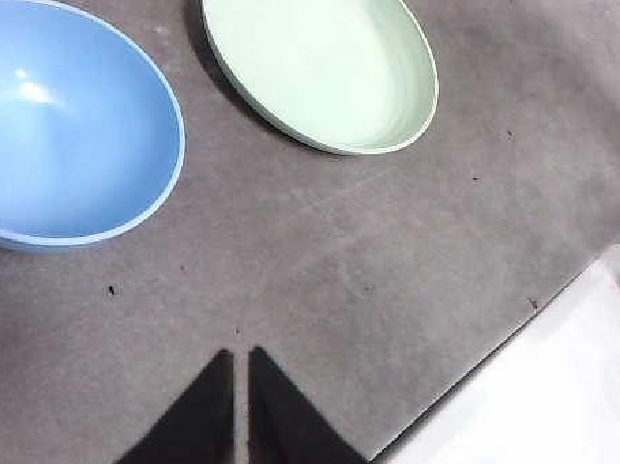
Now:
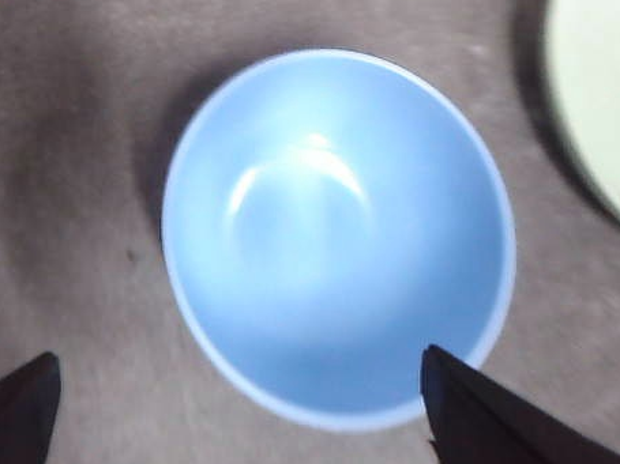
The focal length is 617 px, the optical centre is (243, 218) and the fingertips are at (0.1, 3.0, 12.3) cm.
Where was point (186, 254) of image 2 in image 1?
out of view
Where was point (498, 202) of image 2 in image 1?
[170, 105]
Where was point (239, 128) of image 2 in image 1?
out of view
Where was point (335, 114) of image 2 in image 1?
[36, 54]
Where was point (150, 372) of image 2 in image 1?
out of view
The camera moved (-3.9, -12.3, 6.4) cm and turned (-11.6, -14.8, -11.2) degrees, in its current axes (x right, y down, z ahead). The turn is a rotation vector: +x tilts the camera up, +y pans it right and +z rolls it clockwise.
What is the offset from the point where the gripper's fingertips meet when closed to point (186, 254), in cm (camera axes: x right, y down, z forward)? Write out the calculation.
In image 1: out of view, so can't triangulate
Depth ≈ 23.8 cm
Right of the camera = (x - centre x) · depth / focal length = (186 - 243) · 23.8 / 617 = -2.2 cm
Down from the camera = (y - centre y) · depth / focal length = (254 - 218) · 23.8 / 617 = 1.4 cm
Offset = (right, down, depth) - fingertips = (-2.2, 1.4, 23.8) - (0.1, 3.0, 12.3) = (-2.3, -1.6, 11.5) cm
Is that point where the fingertips would close? no
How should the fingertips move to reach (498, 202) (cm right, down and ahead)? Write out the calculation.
In image 1: (170, 105)
Lens distortion: small
With the camera's turn undone = (170, 105) rotated by (11.6, 14.8, 11.2) degrees = (368, -29)
Disparity in y = -29 - 202 = -231 px
Pixels from centre = -29 - 218 = -247 px
Depth = (focal length · move down - pixels from centre · move ahead) / disparity = (617 · (-12.3) - (-247) · 6.4) / (-231) = (-7589.1 - (-1580.8)) / (-231) = -6008.3 / (-231) = 26.0 cm
Right of the camera = (x - centre x) · depth / focal length = (498 - 243) · 26.0 / 617 = 10.7 cm
Down from the camera = (y - centre y) · depth / focal length = (202 - 218) · 26.0 / 617 = -0.7 cm
Offset = (right, down, depth) - fingertips = (10.7, -0.7, 26.0) - (0.1, 3.0, 12.3) = (10.6, -3.7, 13.7) cm
Is that point where the fingertips would close? no
